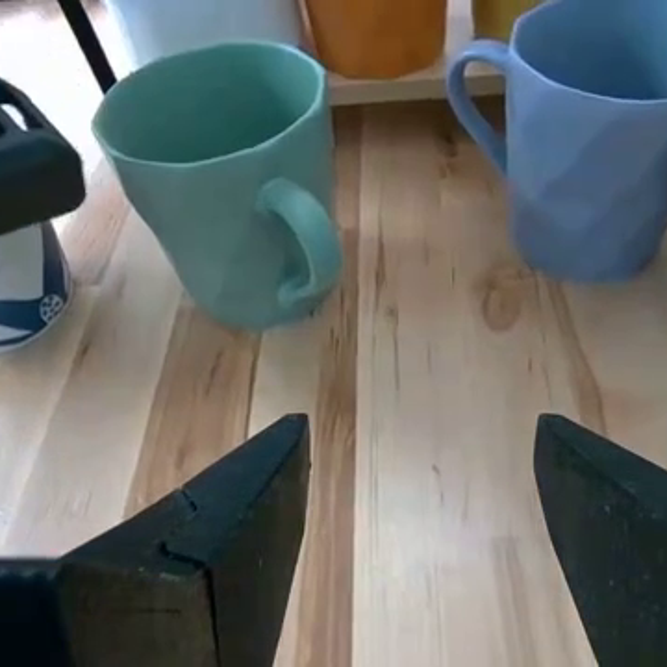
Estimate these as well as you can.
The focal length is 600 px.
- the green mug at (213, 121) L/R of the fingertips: left
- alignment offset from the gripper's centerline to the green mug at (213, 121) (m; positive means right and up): -0.083, 0.056
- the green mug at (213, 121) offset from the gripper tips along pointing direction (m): 0.186
